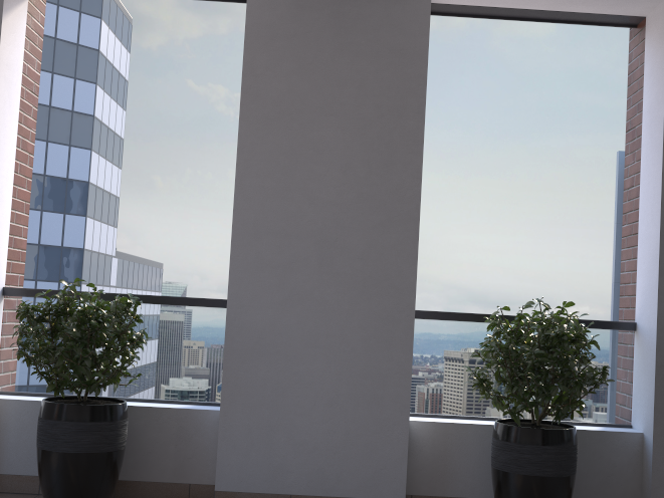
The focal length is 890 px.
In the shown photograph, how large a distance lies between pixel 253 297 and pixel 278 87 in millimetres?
1138

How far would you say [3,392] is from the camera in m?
5.05

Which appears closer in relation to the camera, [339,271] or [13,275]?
[339,271]

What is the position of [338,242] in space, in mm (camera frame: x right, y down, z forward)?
(33, -35, 4762)

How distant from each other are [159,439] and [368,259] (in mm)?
1490

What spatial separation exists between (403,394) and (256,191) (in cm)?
133

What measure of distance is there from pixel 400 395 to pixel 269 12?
218 centimetres

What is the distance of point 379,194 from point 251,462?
157 centimetres

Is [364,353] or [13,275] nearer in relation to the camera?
[364,353]

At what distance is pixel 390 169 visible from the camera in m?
4.79

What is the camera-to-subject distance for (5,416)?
486 centimetres

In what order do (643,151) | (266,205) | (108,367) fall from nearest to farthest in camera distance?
(108,367), (266,205), (643,151)

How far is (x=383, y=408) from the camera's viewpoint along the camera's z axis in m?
4.70

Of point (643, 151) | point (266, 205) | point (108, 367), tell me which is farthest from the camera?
point (643, 151)

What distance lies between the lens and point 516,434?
4419mm

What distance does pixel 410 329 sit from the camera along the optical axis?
4.72 metres

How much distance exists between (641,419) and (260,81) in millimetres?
2791

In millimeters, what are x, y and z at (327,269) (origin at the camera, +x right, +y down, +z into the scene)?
(-21, 110, 4749)

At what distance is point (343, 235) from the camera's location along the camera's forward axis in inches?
187

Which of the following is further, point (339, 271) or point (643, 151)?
point (643, 151)

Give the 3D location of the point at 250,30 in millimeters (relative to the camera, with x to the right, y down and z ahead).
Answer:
(-439, -1181, 4843)

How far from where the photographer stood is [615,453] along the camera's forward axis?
4.82 metres

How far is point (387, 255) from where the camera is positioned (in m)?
4.75
